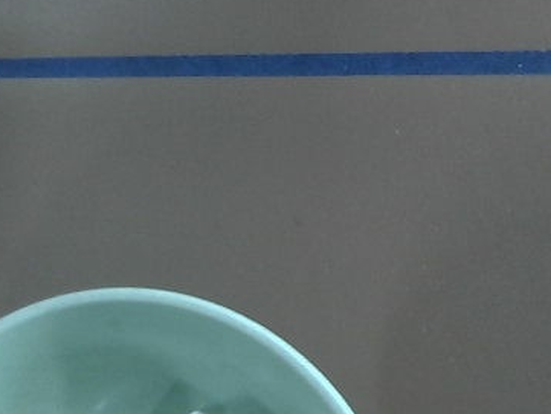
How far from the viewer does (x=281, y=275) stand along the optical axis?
0.287 m

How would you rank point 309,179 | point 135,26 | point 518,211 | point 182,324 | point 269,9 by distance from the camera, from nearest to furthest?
point 182,324, point 518,211, point 309,179, point 269,9, point 135,26

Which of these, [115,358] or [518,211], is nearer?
[115,358]

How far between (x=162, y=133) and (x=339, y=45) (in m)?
0.087

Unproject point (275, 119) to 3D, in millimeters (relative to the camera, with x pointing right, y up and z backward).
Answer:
(0, 37, -300)

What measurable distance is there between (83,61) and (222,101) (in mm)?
75

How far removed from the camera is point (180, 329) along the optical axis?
19.9cm

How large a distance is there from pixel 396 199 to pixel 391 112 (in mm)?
36

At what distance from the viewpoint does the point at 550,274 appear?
25.1cm

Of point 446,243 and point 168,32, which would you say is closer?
point 446,243

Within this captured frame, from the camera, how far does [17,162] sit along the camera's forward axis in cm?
34.1

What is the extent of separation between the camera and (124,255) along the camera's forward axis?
313mm

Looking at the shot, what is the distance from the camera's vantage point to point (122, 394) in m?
0.214

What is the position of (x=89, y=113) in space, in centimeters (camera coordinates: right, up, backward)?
(-8.4, 4.2, -33.3)

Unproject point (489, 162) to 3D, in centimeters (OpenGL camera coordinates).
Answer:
(8.2, 1.7, -26.6)

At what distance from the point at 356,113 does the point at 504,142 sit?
0.061 meters

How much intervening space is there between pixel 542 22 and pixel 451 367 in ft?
0.453

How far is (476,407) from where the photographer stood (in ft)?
0.824

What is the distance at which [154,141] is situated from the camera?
0.318 metres

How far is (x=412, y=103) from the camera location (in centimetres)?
28.1

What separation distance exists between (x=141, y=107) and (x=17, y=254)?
8.7 centimetres

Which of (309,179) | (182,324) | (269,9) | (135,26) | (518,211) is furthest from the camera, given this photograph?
(135,26)

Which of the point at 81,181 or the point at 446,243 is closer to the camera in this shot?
the point at 446,243
